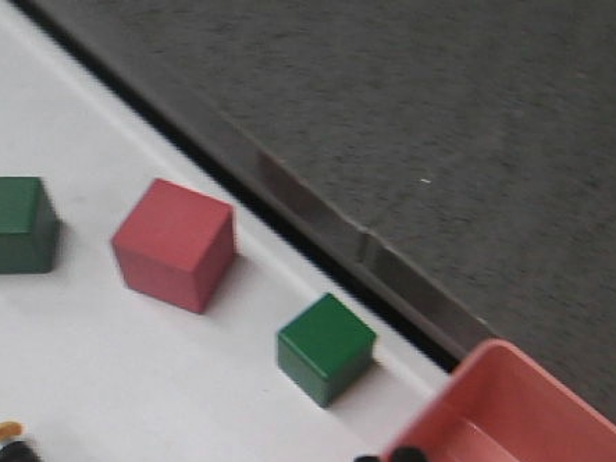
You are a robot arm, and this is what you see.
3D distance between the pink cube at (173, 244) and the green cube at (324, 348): 12.3 cm
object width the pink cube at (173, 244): 7.9 cm
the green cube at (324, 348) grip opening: 6.0 cm
